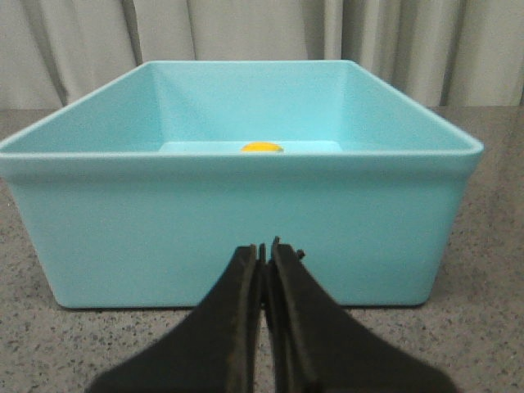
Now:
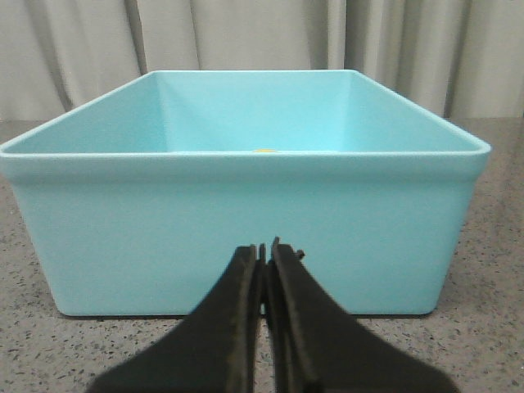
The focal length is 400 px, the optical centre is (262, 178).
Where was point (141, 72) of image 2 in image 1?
[136, 60]
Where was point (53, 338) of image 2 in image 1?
[52, 330]
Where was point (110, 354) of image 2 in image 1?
[109, 345]
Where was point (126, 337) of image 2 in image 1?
[124, 329]
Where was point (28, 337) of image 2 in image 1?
[27, 329]
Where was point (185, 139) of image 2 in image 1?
[181, 130]
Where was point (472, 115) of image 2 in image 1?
[469, 103]
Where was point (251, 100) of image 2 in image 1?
[248, 90]
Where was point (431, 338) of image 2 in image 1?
[424, 328]
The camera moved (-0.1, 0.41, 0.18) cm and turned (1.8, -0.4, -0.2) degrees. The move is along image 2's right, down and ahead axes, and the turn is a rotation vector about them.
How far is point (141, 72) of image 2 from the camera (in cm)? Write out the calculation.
Match in image 1: (136, 60)
Lens distortion: small
Without the rotation = (136, 60) rotated by (-1.8, 0.4, 0.2) degrees = (141, 73)
Parallax in y = 73 - 72 = 1 px, too small to triangulate
Depth ≈ 65.9 cm
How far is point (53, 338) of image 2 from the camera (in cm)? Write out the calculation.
Match in image 1: (52, 330)
Lens distortion: small
Without the rotation = (52, 330) rotated by (-1.8, 0.4, 0.2) degrees = (52, 343)
Parallax in y = 343 - 338 = 5 px, too small to triangulate
Depth ≈ 21.8 cm
